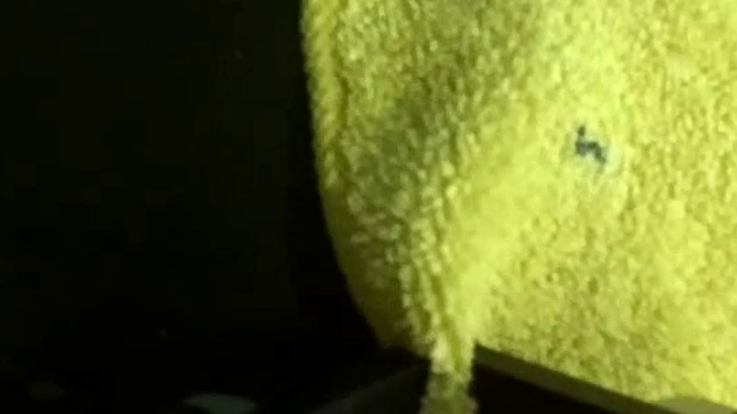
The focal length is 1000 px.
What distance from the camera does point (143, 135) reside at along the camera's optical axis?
15.6 centimetres

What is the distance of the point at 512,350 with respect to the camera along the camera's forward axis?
0.528 feet

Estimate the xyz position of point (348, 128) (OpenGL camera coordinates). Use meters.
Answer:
(-0.004, 0.012, -0.158)

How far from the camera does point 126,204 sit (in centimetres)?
15.5

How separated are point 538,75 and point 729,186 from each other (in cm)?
3.6

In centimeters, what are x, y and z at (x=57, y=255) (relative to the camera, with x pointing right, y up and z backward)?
(-4.9, -0.8, -15.3)

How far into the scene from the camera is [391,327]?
0.507ft

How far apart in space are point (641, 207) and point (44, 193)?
0.10 m

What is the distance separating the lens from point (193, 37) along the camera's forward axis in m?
0.16

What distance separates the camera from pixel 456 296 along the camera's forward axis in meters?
0.15

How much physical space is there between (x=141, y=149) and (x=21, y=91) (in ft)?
0.07

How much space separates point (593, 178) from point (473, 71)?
0.086ft

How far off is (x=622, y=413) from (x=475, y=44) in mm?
61

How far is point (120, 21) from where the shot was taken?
0.15 m

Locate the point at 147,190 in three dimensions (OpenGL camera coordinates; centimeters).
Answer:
(-3.5, 0.3, -15.6)

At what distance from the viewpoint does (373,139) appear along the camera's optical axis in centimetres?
15.8

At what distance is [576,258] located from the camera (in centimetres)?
16.4
